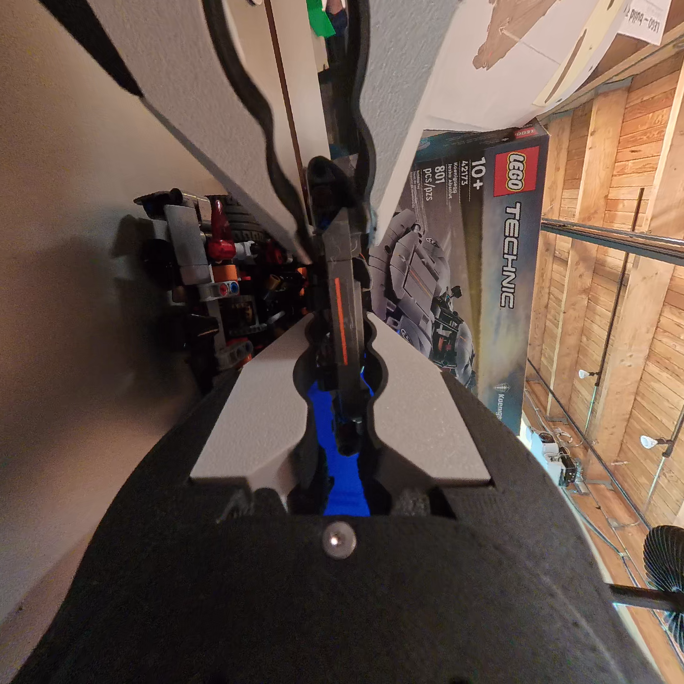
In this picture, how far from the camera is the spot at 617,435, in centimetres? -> Somewhere near 351.6 centimetres.
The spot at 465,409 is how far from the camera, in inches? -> The depth is 3.2 inches.
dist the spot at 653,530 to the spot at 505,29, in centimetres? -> They're about 152.5 centimetres apart.
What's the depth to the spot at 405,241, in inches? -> It's 13.9 inches away.
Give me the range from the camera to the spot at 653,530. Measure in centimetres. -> Roughly 99.4 centimetres.
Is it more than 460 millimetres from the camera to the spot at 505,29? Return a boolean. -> false
